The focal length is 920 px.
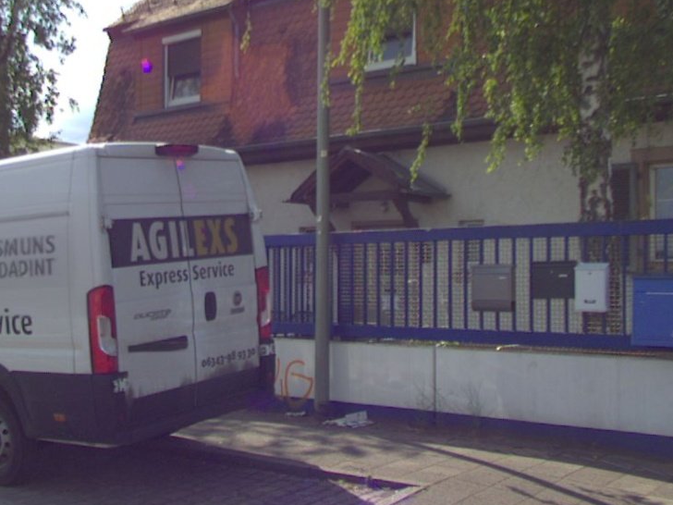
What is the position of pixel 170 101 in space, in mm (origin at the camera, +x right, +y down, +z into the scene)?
(-3158, -2786, 17253)

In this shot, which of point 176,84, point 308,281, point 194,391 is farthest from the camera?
point 176,84

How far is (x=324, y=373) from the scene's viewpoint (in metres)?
9.34

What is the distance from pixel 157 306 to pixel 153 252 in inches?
15.3

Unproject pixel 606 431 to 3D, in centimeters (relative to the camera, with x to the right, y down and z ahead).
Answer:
(219, 144, 798)

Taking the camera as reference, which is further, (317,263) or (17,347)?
(317,263)

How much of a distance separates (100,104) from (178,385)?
1276 centimetres

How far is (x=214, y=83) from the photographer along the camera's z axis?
16.5 meters

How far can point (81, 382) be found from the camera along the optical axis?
624 cm

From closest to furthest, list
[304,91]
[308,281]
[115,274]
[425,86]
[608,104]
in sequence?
[115,274] < [608,104] < [308,281] < [425,86] < [304,91]

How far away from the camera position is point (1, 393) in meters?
7.19

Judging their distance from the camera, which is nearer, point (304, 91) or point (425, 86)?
point (425, 86)

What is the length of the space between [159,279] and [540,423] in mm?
3674

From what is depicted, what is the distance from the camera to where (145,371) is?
6431 millimetres

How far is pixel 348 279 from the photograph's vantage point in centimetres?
974

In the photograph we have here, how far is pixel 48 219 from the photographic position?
21.0 ft

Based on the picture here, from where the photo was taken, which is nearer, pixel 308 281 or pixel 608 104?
pixel 608 104

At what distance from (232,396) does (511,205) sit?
7026 mm

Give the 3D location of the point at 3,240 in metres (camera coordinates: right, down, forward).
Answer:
(-2.48, -0.09, 6.60)

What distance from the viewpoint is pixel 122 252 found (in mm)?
6348

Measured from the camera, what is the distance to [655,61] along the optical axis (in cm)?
851

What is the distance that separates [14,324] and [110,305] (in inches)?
32.9

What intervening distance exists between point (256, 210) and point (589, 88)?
136 inches
